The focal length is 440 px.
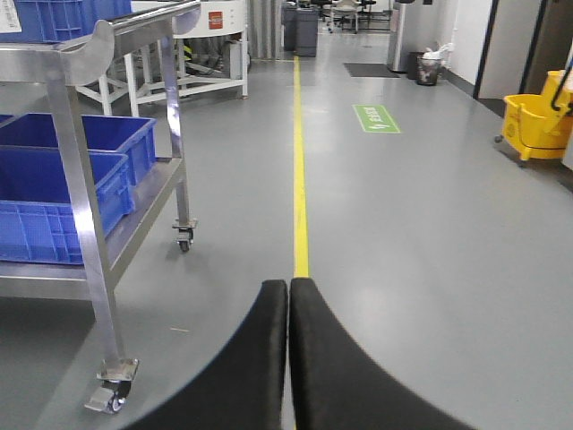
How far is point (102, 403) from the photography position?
3.552 feet

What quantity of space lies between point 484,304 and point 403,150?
1540 millimetres

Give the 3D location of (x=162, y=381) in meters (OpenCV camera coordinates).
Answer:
(-0.344, 0.497, 1.232)

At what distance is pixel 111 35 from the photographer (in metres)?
0.74

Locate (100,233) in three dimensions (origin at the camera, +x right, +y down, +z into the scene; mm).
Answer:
(-410, 71, 979)

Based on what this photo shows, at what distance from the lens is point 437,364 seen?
132.9 centimetres

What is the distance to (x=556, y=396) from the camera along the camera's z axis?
1.24 meters

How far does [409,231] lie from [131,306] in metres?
1.22

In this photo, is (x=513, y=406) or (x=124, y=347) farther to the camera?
(x=124, y=347)

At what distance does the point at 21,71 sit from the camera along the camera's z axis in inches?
30.29

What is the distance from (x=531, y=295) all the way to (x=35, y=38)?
1.73 metres

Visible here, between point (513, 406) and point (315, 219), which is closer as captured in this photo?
point (513, 406)

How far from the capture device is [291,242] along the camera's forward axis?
189.7 cm

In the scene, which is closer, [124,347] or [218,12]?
[124,347]

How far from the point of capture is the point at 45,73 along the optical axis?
2.529 feet

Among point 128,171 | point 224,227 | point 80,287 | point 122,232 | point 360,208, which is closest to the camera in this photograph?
point 80,287

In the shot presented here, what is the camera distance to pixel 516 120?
2.71m

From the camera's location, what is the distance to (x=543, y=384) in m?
1.28

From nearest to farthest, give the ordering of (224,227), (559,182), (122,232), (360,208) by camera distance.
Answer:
1. (122,232)
2. (224,227)
3. (360,208)
4. (559,182)

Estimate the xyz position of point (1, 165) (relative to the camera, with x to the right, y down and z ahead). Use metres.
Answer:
(-0.819, -0.103, 1.279)

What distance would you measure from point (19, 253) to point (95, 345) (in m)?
0.43

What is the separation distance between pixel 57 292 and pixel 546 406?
1.29 m

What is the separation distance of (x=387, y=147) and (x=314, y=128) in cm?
58.5
